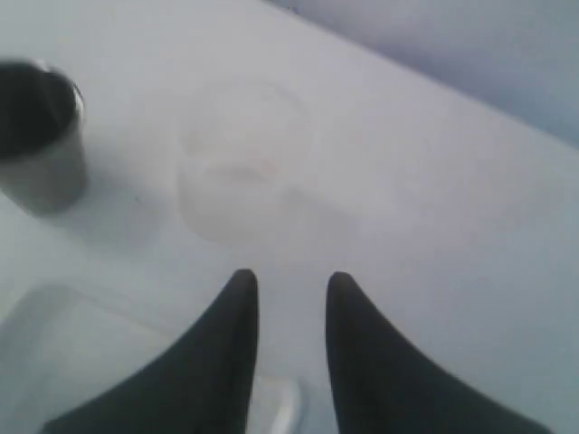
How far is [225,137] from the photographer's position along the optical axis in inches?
18.30

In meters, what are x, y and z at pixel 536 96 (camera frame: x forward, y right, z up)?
(0.562, 0.310, 0.125)

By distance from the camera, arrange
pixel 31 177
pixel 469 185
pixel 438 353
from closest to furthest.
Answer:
pixel 31 177 → pixel 438 353 → pixel 469 185

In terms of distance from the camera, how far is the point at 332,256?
422 mm

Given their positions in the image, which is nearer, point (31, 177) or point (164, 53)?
point (31, 177)

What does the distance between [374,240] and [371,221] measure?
0.068 ft

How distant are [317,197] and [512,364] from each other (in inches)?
9.25

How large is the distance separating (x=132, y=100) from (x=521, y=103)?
47.6 cm

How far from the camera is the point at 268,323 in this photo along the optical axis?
0.380m

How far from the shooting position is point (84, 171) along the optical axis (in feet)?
1.289

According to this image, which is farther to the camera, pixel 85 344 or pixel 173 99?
pixel 173 99

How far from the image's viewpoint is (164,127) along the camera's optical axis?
0.457m

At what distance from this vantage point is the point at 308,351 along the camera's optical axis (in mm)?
376

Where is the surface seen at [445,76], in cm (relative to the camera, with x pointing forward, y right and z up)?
(59.4, 20.7, 15.9)

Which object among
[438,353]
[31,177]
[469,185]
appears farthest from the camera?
[469,185]

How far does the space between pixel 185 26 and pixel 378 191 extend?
307 millimetres

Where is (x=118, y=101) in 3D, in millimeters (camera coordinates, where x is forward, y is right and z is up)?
(462, -175, 97)

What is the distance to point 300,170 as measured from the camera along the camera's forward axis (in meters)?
0.463

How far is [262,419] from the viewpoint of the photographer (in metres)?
0.345

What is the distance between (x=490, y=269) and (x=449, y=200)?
0.270 ft

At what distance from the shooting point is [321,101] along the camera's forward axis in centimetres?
51.9

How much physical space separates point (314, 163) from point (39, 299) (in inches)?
10.93

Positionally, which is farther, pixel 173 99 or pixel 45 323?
pixel 173 99
